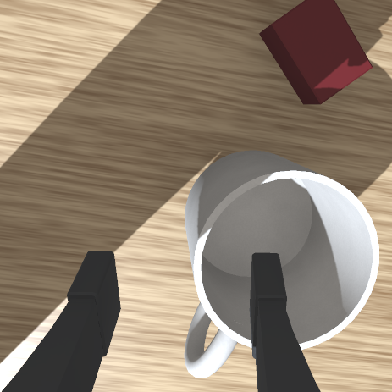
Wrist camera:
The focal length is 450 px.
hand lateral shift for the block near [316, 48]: right by 5 centimetres
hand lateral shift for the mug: right by 4 centimetres
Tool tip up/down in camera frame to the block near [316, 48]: up
